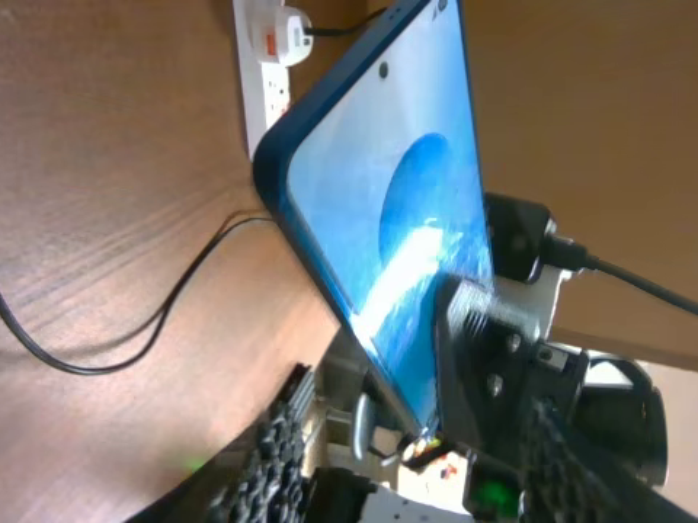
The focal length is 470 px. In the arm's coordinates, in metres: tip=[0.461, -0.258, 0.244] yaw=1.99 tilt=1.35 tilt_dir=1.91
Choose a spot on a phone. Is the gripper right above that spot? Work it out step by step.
Phone: pixel (370, 173)
Going straight down, the gripper lands: left of the picture
Offset right in the picture: about 0.037 m
Offset up in the picture: about 0.039 m
Picture right, in the arm's axes = (cos(yaw), sin(yaw)) = (cos(1.99), sin(1.99)) = (-0.407, 0.913)
Picture up, in the arm's axes = (-sin(yaw), cos(yaw)) = (-0.913, -0.407)
Move = offset right * picture right + offset up * picture up = 0.037 * (-0.407, 0.913) + 0.039 * (-0.913, -0.407) = (-0.051, 0.018) m
Target = tip + move = (0.461, -0.258) + (-0.051, 0.018) = (0.410, -0.240) m
Length of the move = sqrt((-0.051)^2 + 0.018^2) = 0.054 m
Lined up (within 0.02 m)? 0.054 >= 0.02, so no
